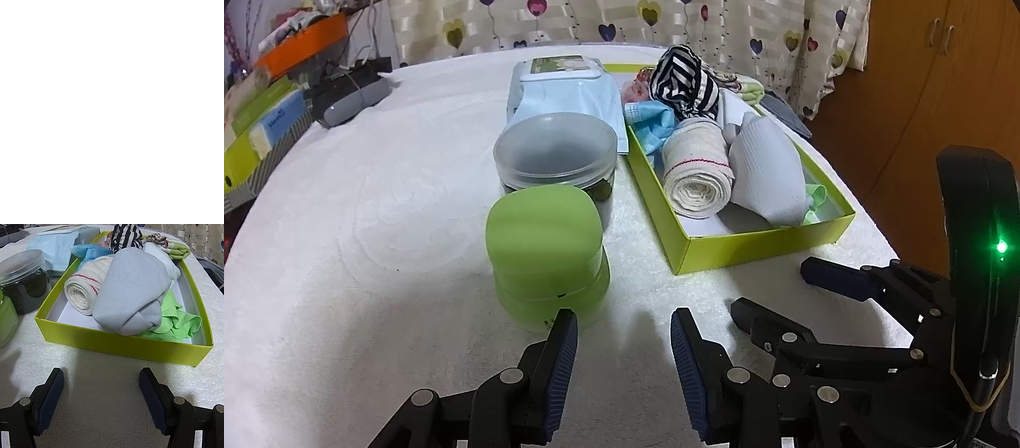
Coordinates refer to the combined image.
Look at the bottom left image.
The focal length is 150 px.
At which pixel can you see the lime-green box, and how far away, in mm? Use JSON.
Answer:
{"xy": [126, 340], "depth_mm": 113}

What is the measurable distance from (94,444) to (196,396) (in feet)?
0.31

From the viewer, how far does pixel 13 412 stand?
6.0 cm

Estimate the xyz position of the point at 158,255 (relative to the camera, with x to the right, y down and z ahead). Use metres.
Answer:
(0.058, -0.097, 0.161)

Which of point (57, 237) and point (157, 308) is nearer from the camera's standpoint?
point (157, 308)

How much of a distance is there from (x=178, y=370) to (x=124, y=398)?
0.06 m

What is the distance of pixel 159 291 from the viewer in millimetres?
110

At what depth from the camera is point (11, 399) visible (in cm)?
10.3

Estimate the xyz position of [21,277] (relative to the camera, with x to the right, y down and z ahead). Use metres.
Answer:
(-0.092, -0.060, 0.129)

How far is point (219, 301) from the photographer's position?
197 millimetres

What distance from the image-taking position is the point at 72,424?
0.10m

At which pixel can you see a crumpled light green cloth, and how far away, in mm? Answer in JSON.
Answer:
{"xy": [175, 320], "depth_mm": 143}

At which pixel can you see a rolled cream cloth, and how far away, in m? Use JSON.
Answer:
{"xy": [86, 288], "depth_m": 0.127}

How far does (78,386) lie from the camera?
11.7cm

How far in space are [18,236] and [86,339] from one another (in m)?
0.55

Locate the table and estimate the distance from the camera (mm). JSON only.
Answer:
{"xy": [101, 414], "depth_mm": 104}

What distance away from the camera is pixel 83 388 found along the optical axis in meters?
0.12

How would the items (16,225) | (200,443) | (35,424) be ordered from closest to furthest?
1. (35,424)
2. (200,443)
3. (16,225)

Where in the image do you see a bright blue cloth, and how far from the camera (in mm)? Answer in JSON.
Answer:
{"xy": [89, 251], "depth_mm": 159}

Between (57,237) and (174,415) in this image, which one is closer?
(174,415)

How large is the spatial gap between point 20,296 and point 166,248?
0.21 metres

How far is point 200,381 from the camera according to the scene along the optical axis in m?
0.12
